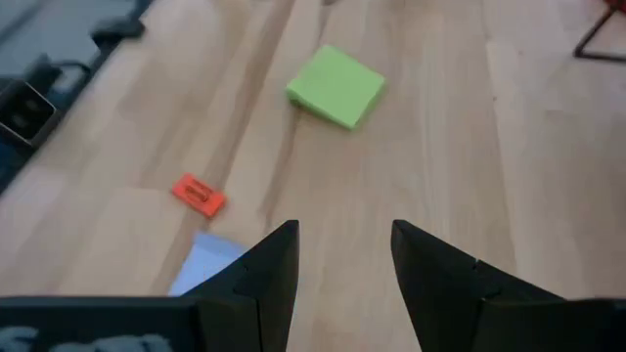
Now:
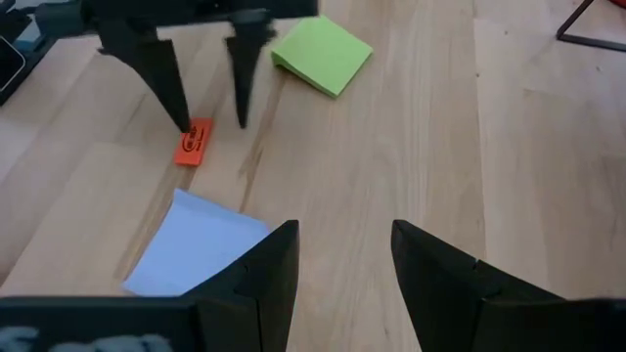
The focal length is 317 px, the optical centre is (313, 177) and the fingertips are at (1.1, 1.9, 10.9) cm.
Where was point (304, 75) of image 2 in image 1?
[318, 109]
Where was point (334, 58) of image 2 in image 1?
[347, 89]
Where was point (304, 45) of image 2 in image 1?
[317, 79]
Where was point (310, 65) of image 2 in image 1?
[324, 98]
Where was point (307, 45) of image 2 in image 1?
[320, 79]
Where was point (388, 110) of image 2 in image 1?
[405, 139]
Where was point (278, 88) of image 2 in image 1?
[293, 124]
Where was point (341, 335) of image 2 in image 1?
out of view
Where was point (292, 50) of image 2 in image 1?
[306, 85]
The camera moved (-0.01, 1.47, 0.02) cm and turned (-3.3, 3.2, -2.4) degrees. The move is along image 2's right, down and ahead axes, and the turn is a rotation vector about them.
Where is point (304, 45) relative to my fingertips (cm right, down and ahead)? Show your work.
In image 1: (317, 79)
Lens distortion: small, but there's too little parallax to triangulate reliably
Estimated depth ~ 30.4 cm
Right of the camera = (x - centre x) * depth / focal length = (304 - 313) * 30.4 / 317 = -0.9 cm
Down from the camera = (y - centre y) * depth / focal length = (45 - 177) * 30.4 / 317 = -12.7 cm
From the fingertips = (right, down, depth) - fingertips = (-0.9, -12.7, 30.4) - (1.1, 1.9, 10.9) = (-2.0, -14.6, 19.5) cm
Between the fingers? no
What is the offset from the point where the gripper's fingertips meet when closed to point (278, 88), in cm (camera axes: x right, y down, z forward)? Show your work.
In image 1: (293, 124)
Lens distortion: small
Without the rotation = (293, 124) rotated by (3.3, -3.2, 2.4) degrees = (277, 104)
Parallax in y = 104 - 88 = 16 px
Pixels from centre = 104 - 177 = -73 px
Depth = (focal length * move down - pixels from centre * move ahead) / parallax = (317 * 1.47 - (-73) * 0.02) / 16 = (465.99 - (-1.46)) / 16 = 467.45 / 16 = 29.2 cm
Right of the camera = (x - centre x) * depth / focal length = (278 - 313) * 29.2 / 317 = -3.2 cm
Down from the camera = (y - centre y) * depth / focal length = (88 - 177) * 29.2 / 317 = -8.2 cm
From the fingertips = (right, down, depth) - fingertips = (-3.2, -8.2, 29.2) - (1.1, 1.9, 10.9) = (-4.3, -10.1, 18.3) cm
Between the fingers? no
